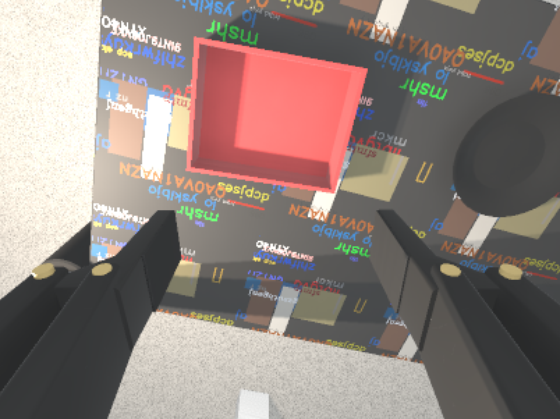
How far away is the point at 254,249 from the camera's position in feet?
1.68

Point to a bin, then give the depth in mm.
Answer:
(270, 116), 417 mm

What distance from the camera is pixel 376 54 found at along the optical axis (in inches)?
15.40

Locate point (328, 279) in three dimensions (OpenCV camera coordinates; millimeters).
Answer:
(82, 117, 541)

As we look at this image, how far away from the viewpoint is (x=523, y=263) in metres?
0.54

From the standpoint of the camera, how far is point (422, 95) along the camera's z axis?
0.41 meters

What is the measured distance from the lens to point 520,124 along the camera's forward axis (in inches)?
16.97

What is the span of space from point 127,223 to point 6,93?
104.3cm

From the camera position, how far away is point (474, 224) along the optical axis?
0.50m

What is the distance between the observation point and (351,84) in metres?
0.39

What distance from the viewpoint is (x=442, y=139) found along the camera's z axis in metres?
0.44

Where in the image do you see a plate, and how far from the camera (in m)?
(518, 155), 0.450 m

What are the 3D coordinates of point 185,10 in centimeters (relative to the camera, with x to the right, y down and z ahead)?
(-11.4, -24.2, 36.3)
